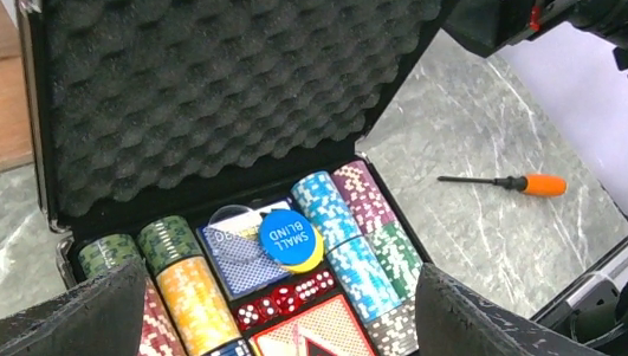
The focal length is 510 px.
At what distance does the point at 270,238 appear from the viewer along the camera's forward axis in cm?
41.6

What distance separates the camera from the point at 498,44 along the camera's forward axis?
1.453 feet

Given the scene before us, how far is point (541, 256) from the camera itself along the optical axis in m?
0.602

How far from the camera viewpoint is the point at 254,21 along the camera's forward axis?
1.011ft

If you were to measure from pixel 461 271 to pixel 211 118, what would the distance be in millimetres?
321

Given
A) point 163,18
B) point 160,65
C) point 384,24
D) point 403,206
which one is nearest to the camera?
point 163,18

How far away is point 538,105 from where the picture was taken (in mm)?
763

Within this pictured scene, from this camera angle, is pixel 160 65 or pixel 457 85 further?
pixel 457 85

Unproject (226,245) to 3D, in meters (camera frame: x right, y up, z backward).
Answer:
(-0.070, -0.054, -0.406)

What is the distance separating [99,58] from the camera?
0.260 meters

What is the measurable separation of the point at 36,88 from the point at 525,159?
60.4cm

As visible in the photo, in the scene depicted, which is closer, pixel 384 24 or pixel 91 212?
pixel 91 212

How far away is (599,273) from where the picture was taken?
0.629m

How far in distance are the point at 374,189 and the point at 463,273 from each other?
14.7 centimetres

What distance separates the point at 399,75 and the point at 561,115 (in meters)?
0.462

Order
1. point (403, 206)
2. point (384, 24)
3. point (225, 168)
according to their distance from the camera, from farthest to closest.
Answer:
1. point (403, 206)
2. point (225, 168)
3. point (384, 24)

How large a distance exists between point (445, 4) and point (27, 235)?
0.358m

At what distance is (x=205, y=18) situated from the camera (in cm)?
27.9

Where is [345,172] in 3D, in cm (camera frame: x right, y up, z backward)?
(2.9, 0.5, -48.1)

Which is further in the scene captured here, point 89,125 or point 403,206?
point 403,206

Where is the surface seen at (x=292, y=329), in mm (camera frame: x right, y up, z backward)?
(-17, -119, -395)

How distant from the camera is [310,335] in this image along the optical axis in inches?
15.42
